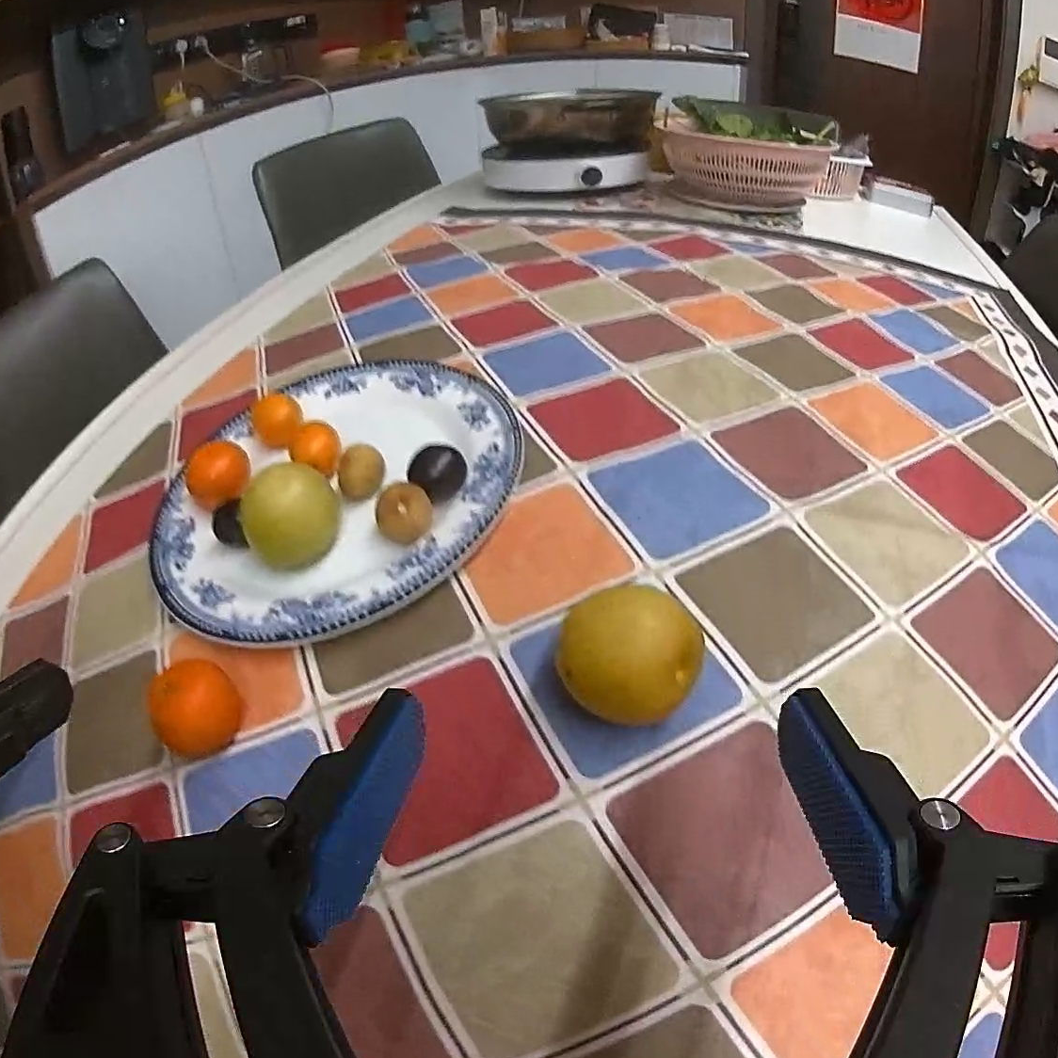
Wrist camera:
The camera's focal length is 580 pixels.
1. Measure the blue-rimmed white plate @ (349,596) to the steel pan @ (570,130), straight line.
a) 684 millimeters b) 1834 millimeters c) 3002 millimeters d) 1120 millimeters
a
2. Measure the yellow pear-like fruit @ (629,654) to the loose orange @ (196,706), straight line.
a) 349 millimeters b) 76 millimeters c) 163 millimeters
c
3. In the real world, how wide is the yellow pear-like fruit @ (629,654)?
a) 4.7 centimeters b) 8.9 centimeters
a
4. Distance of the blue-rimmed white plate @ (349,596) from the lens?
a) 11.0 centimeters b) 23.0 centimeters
b
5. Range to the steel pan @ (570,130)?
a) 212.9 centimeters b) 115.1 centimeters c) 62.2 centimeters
c
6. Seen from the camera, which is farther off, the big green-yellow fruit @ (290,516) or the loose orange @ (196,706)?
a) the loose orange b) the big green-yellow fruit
b
